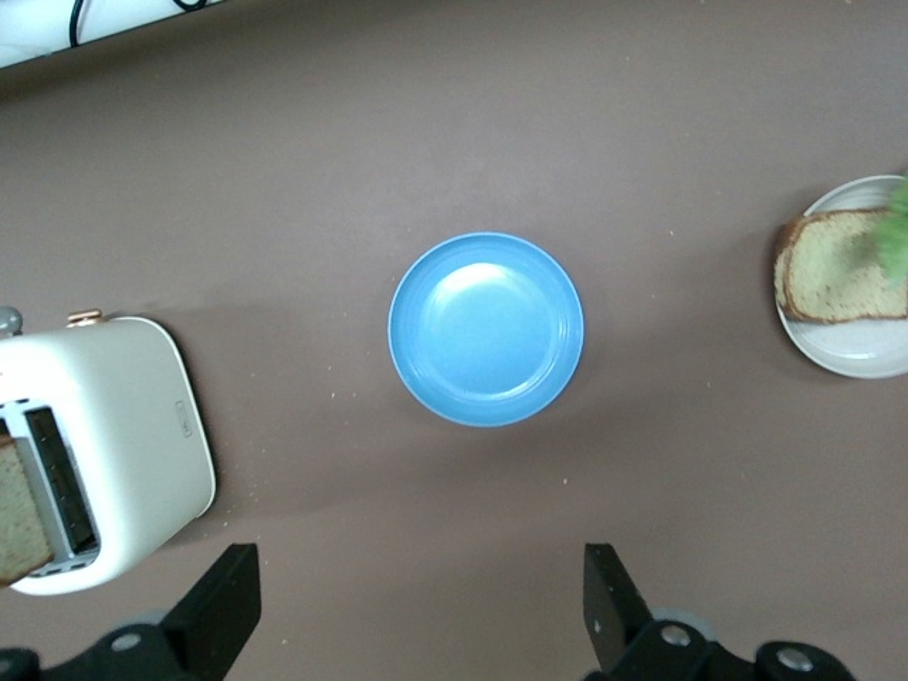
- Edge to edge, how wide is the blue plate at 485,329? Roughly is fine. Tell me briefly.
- About 20 cm.
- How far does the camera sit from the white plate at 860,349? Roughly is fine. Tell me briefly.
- Depth: 56 cm.
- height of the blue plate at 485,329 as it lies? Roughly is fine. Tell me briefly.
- It stands 2 cm high.
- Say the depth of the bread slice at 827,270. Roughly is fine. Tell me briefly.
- The bread slice at 827,270 sits about 53 cm away.
